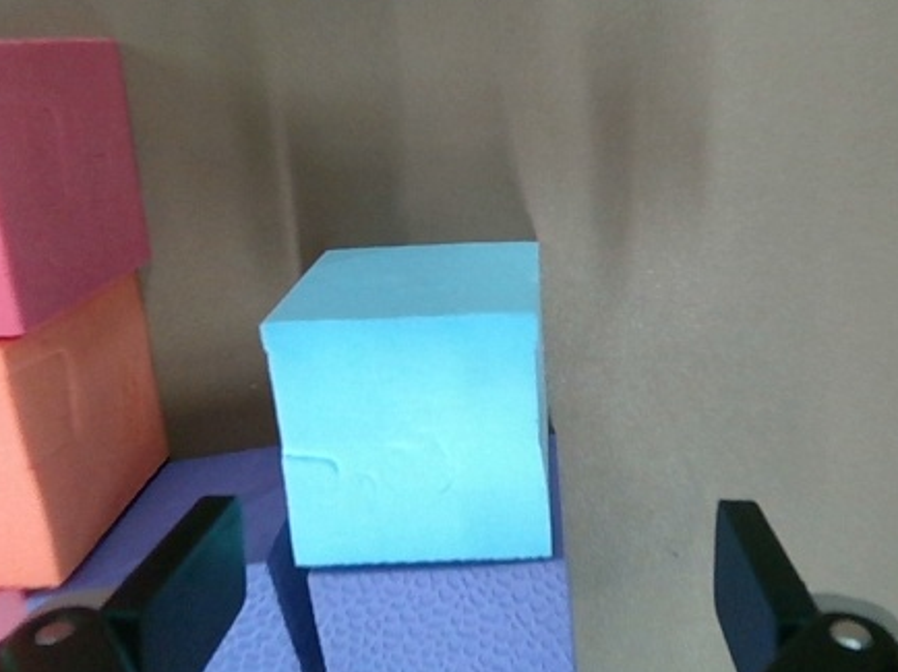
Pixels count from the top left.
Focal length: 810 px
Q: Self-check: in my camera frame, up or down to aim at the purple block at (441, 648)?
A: down
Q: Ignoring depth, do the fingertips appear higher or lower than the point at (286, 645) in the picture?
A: Higher.
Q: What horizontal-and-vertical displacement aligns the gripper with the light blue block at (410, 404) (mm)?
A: left by 15, up by 28
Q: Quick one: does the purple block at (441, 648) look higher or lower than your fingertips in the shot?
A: Lower.
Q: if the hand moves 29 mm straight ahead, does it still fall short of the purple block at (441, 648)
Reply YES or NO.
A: NO.
